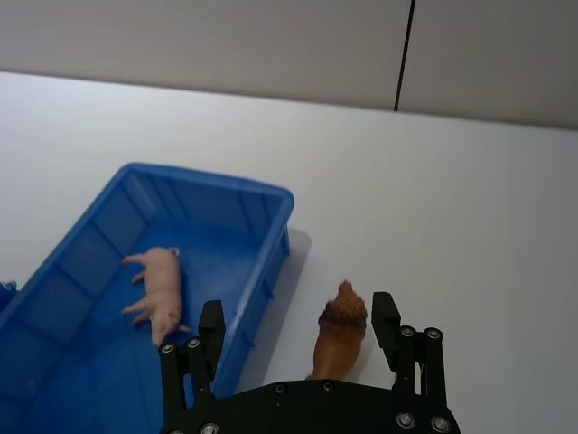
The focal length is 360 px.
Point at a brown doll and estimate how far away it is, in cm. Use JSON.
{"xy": [343, 327], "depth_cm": 24.2}
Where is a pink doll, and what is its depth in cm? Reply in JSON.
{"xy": [162, 286], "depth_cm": 30.7}
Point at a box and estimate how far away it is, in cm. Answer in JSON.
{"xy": [209, 177], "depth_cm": 33.1}
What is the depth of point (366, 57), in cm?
43.6
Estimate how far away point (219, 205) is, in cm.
34.7
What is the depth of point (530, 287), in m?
0.307
